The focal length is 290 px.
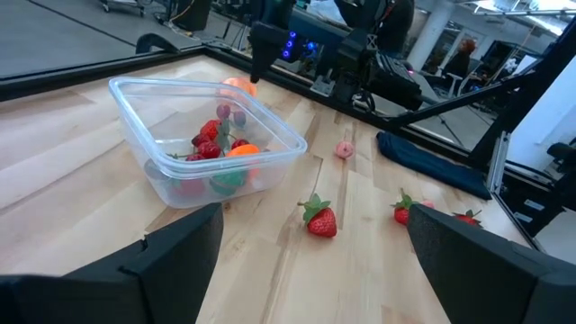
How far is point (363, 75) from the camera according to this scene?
2.276ft

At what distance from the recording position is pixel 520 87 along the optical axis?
67.8 cm

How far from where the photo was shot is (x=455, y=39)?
11.141 feet

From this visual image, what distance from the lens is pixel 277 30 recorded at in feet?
1.433

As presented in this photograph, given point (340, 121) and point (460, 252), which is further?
point (340, 121)

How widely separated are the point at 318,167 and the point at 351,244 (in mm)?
168

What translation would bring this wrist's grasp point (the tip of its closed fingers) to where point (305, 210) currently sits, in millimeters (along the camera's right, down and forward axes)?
(8, 34, 241)

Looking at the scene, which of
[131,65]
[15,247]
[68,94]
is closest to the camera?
[15,247]

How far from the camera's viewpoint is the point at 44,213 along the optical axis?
25.6 cm

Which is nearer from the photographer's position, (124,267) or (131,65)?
(124,267)

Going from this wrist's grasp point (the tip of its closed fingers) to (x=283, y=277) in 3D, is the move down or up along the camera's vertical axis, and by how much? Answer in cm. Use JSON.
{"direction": "down", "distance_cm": 9.0}

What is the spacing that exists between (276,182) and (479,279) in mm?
318

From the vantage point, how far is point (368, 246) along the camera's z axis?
0.369 metres

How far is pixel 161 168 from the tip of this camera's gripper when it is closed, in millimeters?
195

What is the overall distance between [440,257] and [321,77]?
82.0cm

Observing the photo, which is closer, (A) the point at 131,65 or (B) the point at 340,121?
(A) the point at 131,65

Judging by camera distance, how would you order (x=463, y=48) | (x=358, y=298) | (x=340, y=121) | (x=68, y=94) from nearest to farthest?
1. (x=358, y=298)
2. (x=68, y=94)
3. (x=340, y=121)
4. (x=463, y=48)

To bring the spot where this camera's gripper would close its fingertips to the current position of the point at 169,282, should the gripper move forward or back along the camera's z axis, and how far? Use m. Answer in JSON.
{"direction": "back", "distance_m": 0.041}

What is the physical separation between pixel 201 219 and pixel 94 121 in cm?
39.5

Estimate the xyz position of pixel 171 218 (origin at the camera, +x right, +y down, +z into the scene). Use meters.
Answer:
(-0.122, 0.054, 0.297)

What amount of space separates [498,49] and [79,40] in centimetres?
449.3

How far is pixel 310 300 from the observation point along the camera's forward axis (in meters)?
0.273

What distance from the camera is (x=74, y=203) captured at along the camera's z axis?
274mm

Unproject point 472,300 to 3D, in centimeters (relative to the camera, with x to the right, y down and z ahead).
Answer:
(4.7, 3.5, 7.5)

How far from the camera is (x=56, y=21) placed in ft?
9.776

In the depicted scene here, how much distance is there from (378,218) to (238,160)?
0.246 m

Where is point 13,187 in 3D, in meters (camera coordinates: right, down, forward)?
(-0.256, 0.020, 0.266)
